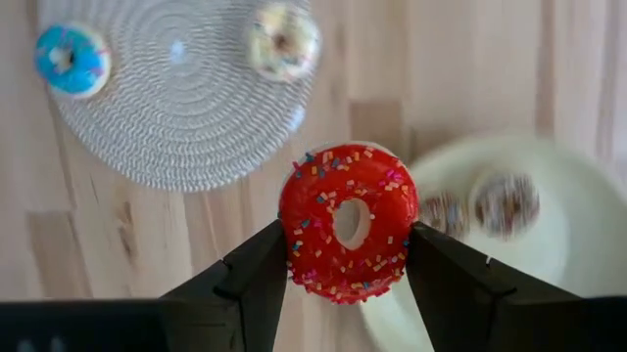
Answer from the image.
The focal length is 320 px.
Query: Distance of the white plate at 569,250 relative to the cream mini donut at 284,35? (in meters) Format: JSON
Result: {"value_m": 0.251}
Query: How wide is the red donut at 347,272 from the gripper's point of view? (in meters) Format: JSON
Result: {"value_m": 0.039}
Query: What's nearer the camera in this picture, the red donut at 347,272 or the white plate at 569,250? Format: JSON
Result: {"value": "red donut"}
